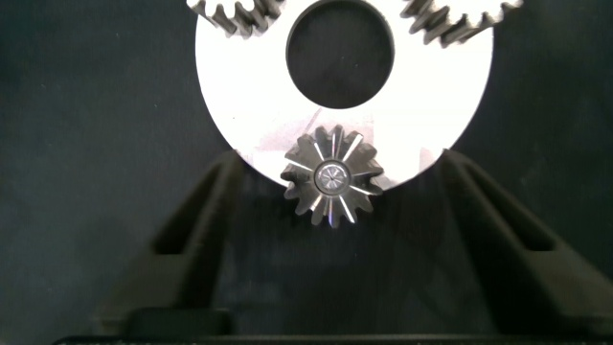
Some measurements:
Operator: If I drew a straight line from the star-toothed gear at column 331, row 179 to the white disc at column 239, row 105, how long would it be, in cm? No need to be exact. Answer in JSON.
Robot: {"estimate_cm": 6}
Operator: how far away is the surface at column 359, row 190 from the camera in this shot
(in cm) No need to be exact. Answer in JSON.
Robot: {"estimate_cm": 12}
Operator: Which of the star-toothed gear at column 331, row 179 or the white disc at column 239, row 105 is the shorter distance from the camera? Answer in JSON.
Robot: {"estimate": "star-toothed gear"}
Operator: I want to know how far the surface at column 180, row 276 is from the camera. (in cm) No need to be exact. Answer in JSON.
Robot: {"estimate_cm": 7}
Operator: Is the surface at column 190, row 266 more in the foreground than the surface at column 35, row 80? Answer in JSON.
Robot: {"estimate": true}
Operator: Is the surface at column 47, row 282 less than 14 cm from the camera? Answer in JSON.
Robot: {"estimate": false}
